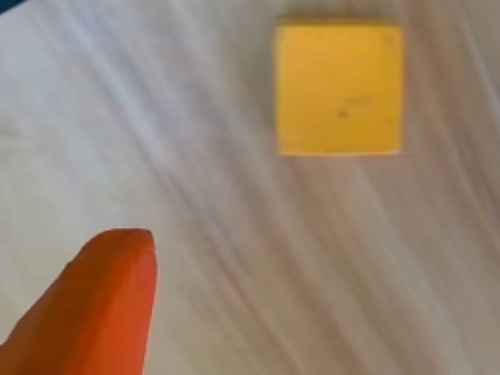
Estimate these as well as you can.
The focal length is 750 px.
the yellow cube at (339,67) grip opening = 0.039 metres
